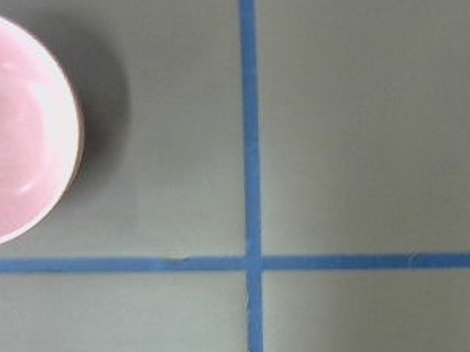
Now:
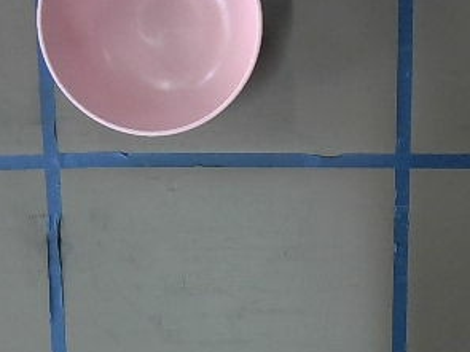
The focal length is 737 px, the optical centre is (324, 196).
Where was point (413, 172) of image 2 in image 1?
[265, 275]
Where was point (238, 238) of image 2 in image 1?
[80, 349]
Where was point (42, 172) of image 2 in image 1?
out of view
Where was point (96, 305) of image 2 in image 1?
out of view
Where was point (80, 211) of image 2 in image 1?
out of view
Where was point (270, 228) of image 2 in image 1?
[114, 338]
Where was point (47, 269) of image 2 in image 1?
out of view
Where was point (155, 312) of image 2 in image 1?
out of view
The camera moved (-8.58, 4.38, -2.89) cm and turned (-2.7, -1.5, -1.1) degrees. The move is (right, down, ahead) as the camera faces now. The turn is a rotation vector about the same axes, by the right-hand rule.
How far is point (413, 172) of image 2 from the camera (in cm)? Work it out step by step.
Same point in image 1: (265, 275)
Lens distortion: small
Corrected for the turn = (265, 275) rotated by (2.7, 1.5, 1.1) degrees = (283, 239)
Shift in x = 283 - 413 = -130 px
Pixels from centre = 283 - 324 = -41 px
Depth = (focal length · move right - pixels from centre · move ahead) / shift = (737 · (-8.58) - (-41) · (-2.89)) / (-130) = (-6323.46 - 118.49) / (-130) = -6441.95 / (-130) = 49.6 cm
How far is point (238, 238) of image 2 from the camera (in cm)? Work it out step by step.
Same point in image 1: (80, 349)
Lens distortion: small
Corrected for the turn = (80, 349) rotated by (2.7, 1.5, 1.1) degrees = (101, 308)
Shift in x = 101 - 238 = -137 px
Pixels from centre = 101 - 324 = -223 px
Depth = (focal length · move right - pixels from centre · move ahead) / shift = (737 · (-8.58) - (-223) · (-2.89)) / (-137) = (-6323.46 - 644.47) / (-137) = -6967.93 / (-137) = 50.9 cm
